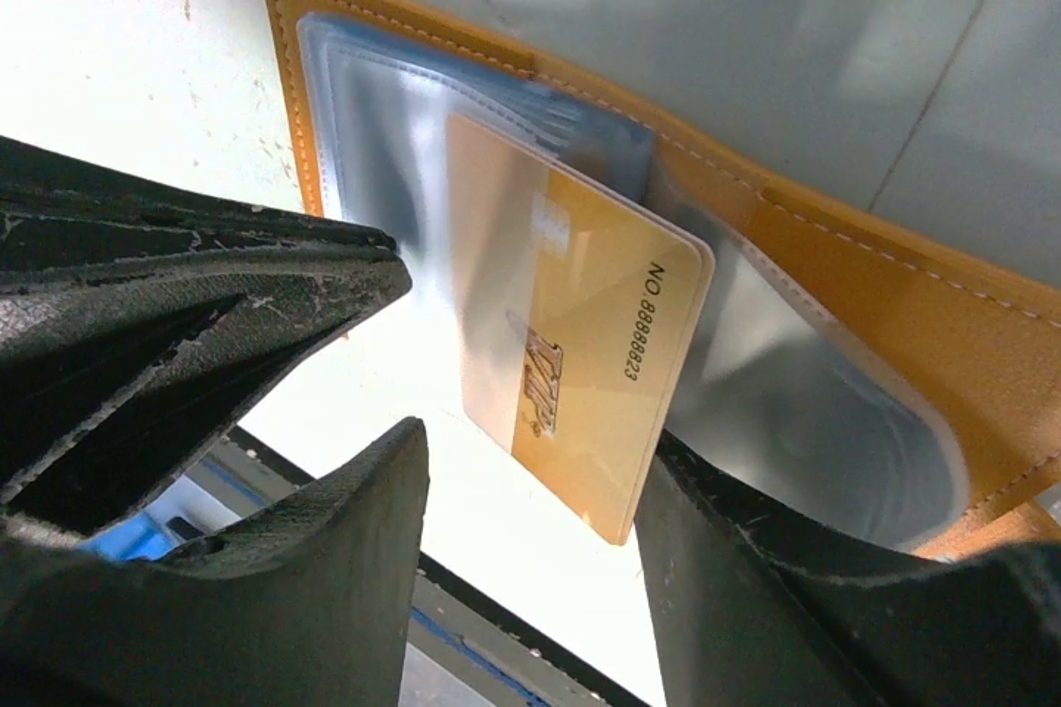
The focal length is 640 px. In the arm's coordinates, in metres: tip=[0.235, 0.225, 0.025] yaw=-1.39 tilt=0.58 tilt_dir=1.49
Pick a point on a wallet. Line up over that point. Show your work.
Wallet: at (904, 386)
Where the gripper would land: (527, 429)
Gap right in the picture: about 0.066 m
Gap up in the picture: about 0.044 m
Picture right, in the arm's axes = (cos(yaw), sin(yaw)) = (cos(-1.39), sin(-1.39)) = (0.180, -0.984)
Picture up, in the arm's axes = (-sin(yaw), cos(yaw)) = (0.984, 0.180)
Move = gap right * picture right + gap up * picture up = 0.066 * (0.180, -0.984) + 0.044 * (0.984, 0.180) = (0.055, -0.057) m
Goal = tip + move = (0.235, 0.225) + (0.055, -0.057) = (0.290, 0.168) m
Distance to move = sqrt(0.055^2 + (-0.057)^2) = 0.079 m
Lined up to begin with (within 0.02 m)? 0.079 >= 0.02, so no
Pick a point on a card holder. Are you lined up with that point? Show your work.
Card holder: at (1013, 367)
Where the gripper would land: (527, 429)
Gap right in the picture: about 0.077 m
Gap up in the picture: about 0.051 m
Picture right, in the arm's axes = (cos(yaw), sin(yaw)) = (cos(-1.39), sin(-1.39)) = (0.180, -0.984)
Picture up, in the arm's axes = (-sin(yaw), cos(yaw)) = (0.984, 0.180)
Move = gap right * picture right + gap up * picture up = 0.077 * (0.180, -0.984) + 0.051 * (0.984, 0.180) = (0.064, -0.067) m
Goal = tip + move = (0.235, 0.225) + (0.064, -0.067) = (0.299, 0.158) m
Distance to move = sqrt(0.064^2 + (-0.067)^2) = 0.093 m
Lined up (within 0.02 m)? 0.093 >= 0.02, so no
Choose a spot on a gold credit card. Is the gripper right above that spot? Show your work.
Gold credit card: at (582, 276)
Where the gripper would land: (527, 429)
Gap right in the picture: about 0.014 m
Gap up in the picture: about 0.051 m
Picture right, in the arm's axes = (cos(yaw), sin(yaw)) = (cos(-1.39), sin(-1.39)) = (0.180, -0.984)
Picture up, in the arm's axes = (-sin(yaw), cos(yaw)) = (0.984, 0.180)
Move = gap right * picture right + gap up * picture up = 0.014 * (0.180, -0.984) + 0.051 * (0.984, 0.180) = (0.053, -0.005) m
Goal = tip + move = (0.235, 0.225) + (0.053, -0.005) = (0.288, 0.220) m
Distance to move = sqrt(0.053^2 + (-0.005)^2) = 0.053 m
Lined up (within 0.02 m)? 0.053 >= 0.02, so no
